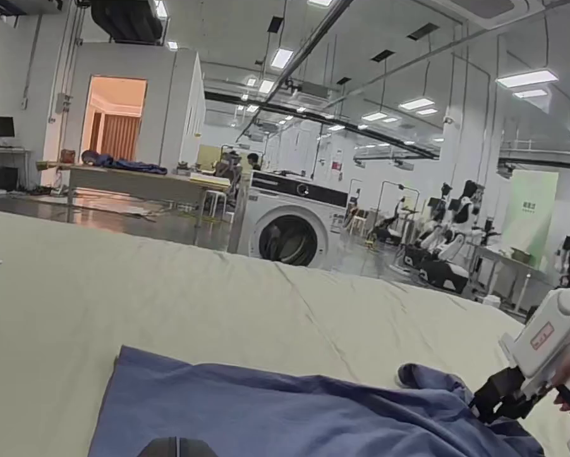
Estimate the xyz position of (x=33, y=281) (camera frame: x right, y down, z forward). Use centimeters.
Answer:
(-39.9, 7.7, 47.0)

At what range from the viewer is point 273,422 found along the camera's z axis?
1.060ft

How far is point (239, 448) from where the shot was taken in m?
0.273

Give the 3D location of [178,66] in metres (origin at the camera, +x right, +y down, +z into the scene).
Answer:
(-1.852, -3.203, 6.357)

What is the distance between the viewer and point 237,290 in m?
0.724

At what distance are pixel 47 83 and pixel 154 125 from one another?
217.6 centimetres

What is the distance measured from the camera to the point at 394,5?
22.977 feet

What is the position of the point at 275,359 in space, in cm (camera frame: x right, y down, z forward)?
(-0.8, 17.7, 46.8)

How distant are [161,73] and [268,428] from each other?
7.135 meters

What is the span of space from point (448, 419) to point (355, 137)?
28.229 ft

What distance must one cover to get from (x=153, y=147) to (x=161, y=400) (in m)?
6.789

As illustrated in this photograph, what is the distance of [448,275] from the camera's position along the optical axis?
4877 mm

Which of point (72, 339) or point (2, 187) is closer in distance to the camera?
point (72, 339)

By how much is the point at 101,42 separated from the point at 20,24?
5.423ft

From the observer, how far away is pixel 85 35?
19.234 ft

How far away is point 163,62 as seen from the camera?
6.257m

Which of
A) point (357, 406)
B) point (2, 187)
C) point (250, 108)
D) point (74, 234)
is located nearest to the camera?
point (357, 406)

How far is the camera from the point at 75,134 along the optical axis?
235.84 inches

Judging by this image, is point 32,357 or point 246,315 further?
point 246,315

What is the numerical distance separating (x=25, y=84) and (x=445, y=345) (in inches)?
278.17

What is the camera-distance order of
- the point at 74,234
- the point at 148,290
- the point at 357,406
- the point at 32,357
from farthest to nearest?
the point at 74,234 → the point at 148,290 → the point at 357,406 → the point at 32,357

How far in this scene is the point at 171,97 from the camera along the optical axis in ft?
21.000

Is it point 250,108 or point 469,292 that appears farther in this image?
point 250,108
